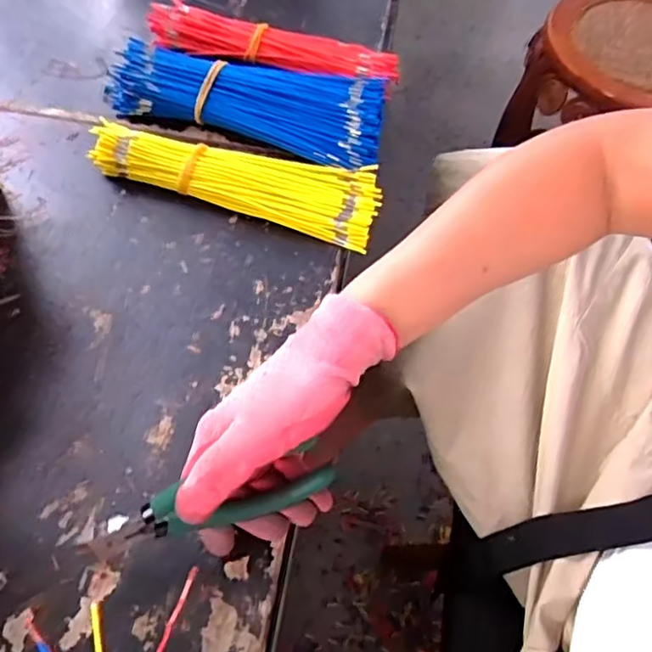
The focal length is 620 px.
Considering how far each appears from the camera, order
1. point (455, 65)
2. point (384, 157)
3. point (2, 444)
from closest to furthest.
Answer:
point (2, 444), point (384, 157), point (455, 65)

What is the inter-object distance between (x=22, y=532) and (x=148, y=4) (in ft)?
1.767

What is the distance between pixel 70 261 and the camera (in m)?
0.483

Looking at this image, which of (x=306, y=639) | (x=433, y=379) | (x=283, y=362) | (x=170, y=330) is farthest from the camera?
(x=306, y=639)

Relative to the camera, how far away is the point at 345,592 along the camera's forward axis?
0.890m

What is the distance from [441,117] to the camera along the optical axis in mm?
1362

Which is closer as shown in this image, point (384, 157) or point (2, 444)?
point (2, 444)

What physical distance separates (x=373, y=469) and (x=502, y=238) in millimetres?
700

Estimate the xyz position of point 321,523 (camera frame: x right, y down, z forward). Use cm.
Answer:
(-0.7, 29.3, 91.4)

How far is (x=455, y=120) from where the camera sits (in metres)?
1.361

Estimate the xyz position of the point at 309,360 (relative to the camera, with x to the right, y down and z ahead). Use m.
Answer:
(-0.009, 0.018, 0.321)

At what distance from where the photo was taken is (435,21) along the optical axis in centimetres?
139.6

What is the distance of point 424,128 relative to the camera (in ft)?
4.397

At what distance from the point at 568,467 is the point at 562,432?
1.08 inches

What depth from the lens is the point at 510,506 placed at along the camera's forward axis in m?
0.518

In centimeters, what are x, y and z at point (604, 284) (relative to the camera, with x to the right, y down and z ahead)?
(23.0, -3.4, 51.1)

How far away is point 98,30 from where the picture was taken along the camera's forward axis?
2.022 feet

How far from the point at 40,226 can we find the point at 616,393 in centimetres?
48.9

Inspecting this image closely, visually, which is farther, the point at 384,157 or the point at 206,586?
the point at 384,157

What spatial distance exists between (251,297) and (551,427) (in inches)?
10.30

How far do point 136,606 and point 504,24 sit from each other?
4.842 ft

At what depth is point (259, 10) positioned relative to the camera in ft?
2.131

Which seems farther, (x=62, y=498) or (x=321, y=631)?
(x=321, y=631)
